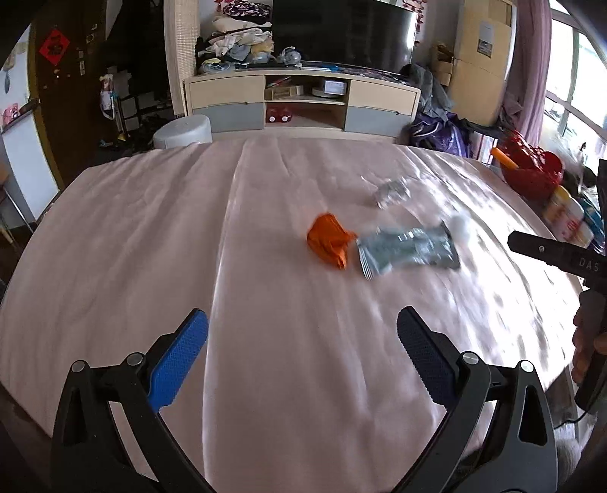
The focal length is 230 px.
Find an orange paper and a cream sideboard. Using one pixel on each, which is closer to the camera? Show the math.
Orange paper: at (327, 238), depth ≈ 21.0 cm
Cream sideboard: at (376, 110), depth ≈ 123.5 cm
Comparison: 21.0 < 123.5
Closer to the camera: orange paper
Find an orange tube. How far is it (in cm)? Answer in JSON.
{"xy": [496, 153], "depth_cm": 36.2}
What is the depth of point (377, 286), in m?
0.20
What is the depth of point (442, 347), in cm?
6.8
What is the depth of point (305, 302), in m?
0.19
